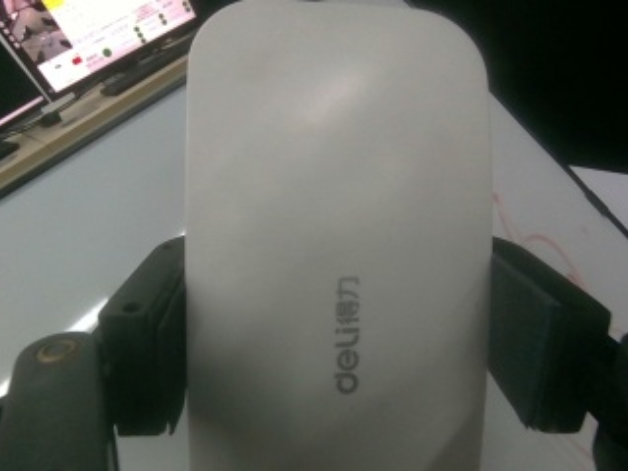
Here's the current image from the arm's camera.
Find the depth of the white whiteboard eraser located at column 338, row 246. Use cm. Answer in a sentence. -> From where the picture was taken, the white whiteboard eraser located at column 338, row 246 is about 8.1 centimeters away.
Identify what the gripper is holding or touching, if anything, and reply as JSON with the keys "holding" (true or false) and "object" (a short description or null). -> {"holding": true, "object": "white rounded rectangular object with deli branding, likely a whiteboard eraser"}
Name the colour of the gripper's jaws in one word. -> Black
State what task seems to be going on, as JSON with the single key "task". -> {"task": "wiping red marker off a white board with an eraser"}
